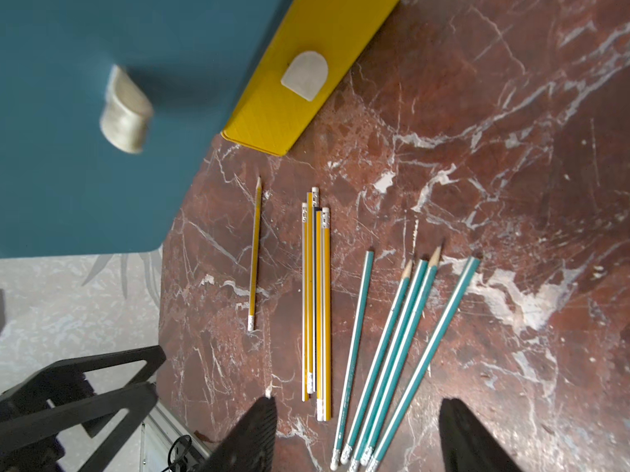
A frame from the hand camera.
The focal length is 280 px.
Q: What is the remaining forward travel for the fingers to reach the yellow pencil at 259,190 (inches)?
A: 11 inches.
Q: Give the horizontal offset in the image from the fingertips to the yellow pencil at 259,190. Report lengths in inches.
A: 5 inches to the left.
